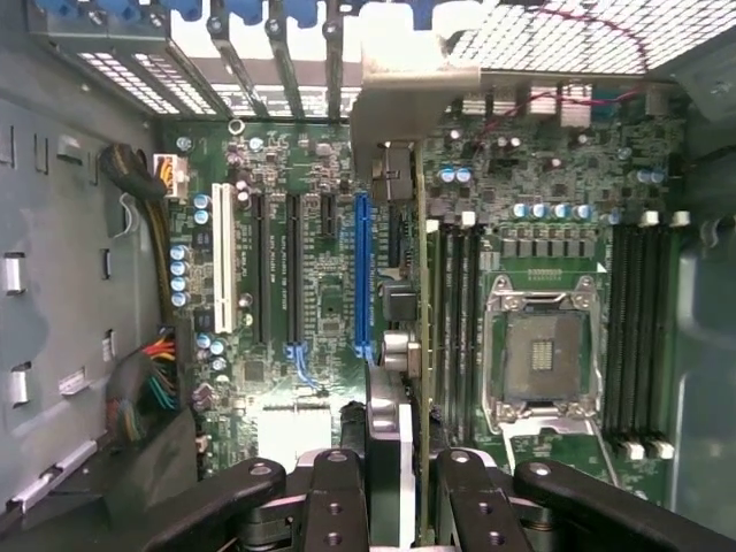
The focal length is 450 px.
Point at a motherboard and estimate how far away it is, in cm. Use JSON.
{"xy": [553, 219], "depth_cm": 28.3}
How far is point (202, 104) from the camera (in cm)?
23.6
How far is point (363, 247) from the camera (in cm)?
27.2
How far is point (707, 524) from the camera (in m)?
0.271
